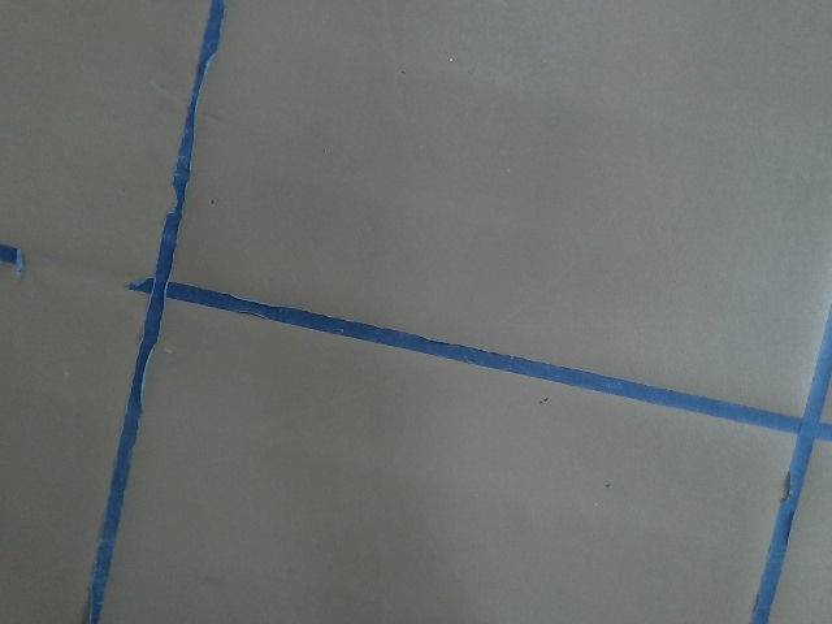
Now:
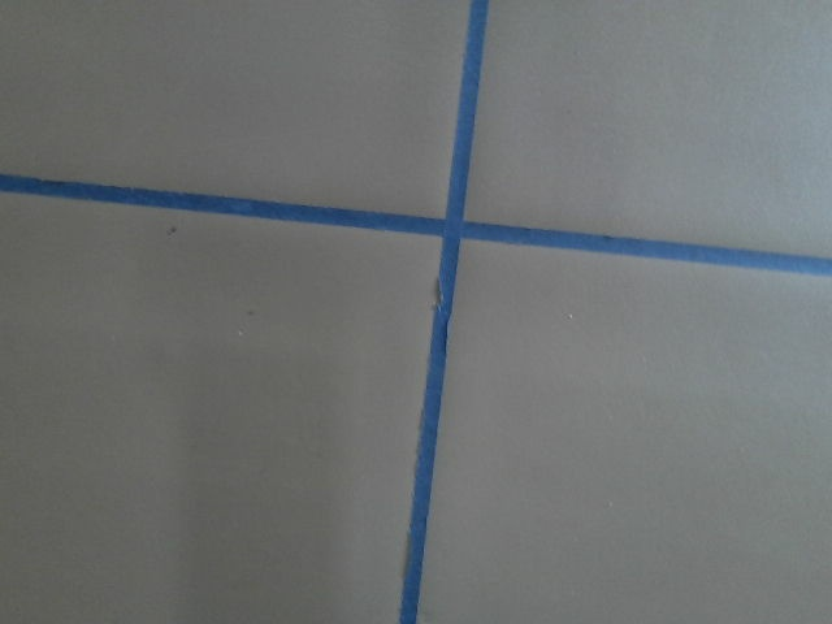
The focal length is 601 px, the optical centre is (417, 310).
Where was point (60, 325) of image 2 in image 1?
[425, 476]
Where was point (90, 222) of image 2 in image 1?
[467, 384]
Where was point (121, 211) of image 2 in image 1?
[498, 376]
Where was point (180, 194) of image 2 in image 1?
[556, 367]
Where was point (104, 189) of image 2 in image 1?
[485, 354]
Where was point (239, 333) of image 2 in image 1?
[594, 503]
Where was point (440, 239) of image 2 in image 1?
[795, 437]
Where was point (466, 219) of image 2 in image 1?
[822, 420]
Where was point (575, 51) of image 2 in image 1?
out of view
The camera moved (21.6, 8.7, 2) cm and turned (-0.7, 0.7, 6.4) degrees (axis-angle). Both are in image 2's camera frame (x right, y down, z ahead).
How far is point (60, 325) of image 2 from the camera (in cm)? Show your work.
Same point in image 1: (425, 476)
Lens distortion: small
Without the rotation = (425, 476) rotated by (0.7, -0.7, -6.4) degrees = (436, 467)
Shift in x = 436 − 60 = 376 px
Pixels from centre = 436 − 417 = 19 px
Depth = (focal length × move right − pixels from centre × move ahead) ÷ shift = (601 × 21.6 − 19 × 2) ÷ 376 = (12981.6 − 38) ÷ 376 = 12943.6 ÷ 376 = 34.4 cm
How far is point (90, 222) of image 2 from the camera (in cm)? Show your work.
Same point in image 1: (467, 384)
Lens distortion: small
Without the rotation = (467, 384) rotated by (0.7, -0.7, -6.4) degrees = (467, 371)
Shift in x = 467 − 90 = 377 px
Pixels from centre = 467 − 417 = 50 px
Depth = (focal length × move right − pixels from centre × move ahead) ÷ shift = (601 × 21.6 − 50 × 2) ÷ 377 = (12981.6 − 100) ÷ 377 = 12881.6 ÷ 377 = 34.2 cm
